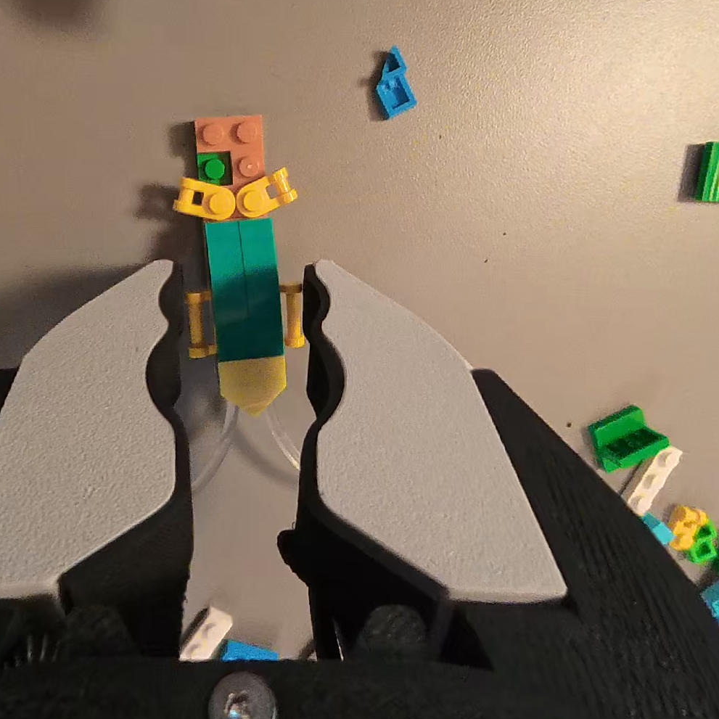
Tell me which of the surface at column 257, row 355 and the surface at column 314, row 609 sits nearer to the lens. Answer in a sentence. Answer: The surface at column 257, row 355 and the surface at column 314, row 609 differ in depth, and the closer of them is the surface at column 257, row 355.
Tell me the distance from the viewpoint to the surface at column 445, row 569. Answer in a sentence. Answer: The camera sees the surface at column 445, row 569 at a depth of 7.0 cm.
7.3 cm: is the surface at column 230, row 556 farther than that from the camera? Yes or no? Answer: Yes
Let me know the depth of the surface at column 387, row 335. Answer in a sentence. Answer: The camera sees the surface at column 387, row 335 at a depth of 10.2 cm.
